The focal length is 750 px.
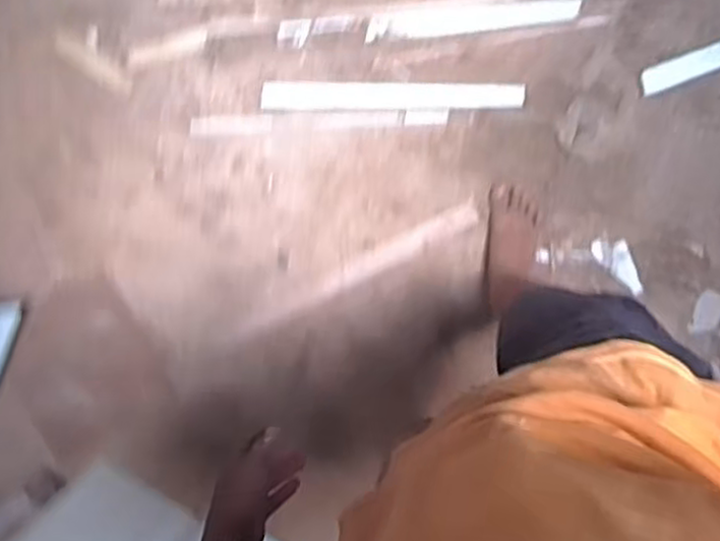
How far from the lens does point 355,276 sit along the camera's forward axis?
4.783 ft

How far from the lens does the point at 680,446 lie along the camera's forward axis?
450 mm

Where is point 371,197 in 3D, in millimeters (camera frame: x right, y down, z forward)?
(23, -143, 1470)

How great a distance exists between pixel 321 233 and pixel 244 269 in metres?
0.17

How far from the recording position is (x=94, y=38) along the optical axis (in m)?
1.50

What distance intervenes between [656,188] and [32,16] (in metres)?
1.27

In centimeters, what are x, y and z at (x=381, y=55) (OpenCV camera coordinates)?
(4.3, -42.0, 145.7)

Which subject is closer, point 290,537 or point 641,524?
point 641,524

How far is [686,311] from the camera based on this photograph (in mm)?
1408

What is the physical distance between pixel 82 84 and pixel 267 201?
17.48 inches

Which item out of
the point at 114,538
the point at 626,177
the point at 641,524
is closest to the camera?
the point at 641,524

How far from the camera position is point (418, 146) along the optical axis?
4.771ft

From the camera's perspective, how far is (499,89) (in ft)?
4.67

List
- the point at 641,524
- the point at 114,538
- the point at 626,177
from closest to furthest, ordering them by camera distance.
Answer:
1. the point at 641,524
2. the point at 114,538
3. the point at 626,177

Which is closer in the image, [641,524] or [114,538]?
[641,524]

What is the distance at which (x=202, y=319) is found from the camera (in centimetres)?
150.2

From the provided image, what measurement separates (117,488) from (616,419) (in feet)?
3.33

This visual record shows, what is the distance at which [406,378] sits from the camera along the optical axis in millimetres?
1455

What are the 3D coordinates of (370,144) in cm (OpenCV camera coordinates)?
(2.1, -24.6, 146.1)

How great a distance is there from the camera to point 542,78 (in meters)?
1.41

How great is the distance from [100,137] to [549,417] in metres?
1.25

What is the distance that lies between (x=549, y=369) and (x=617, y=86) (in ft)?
3.12
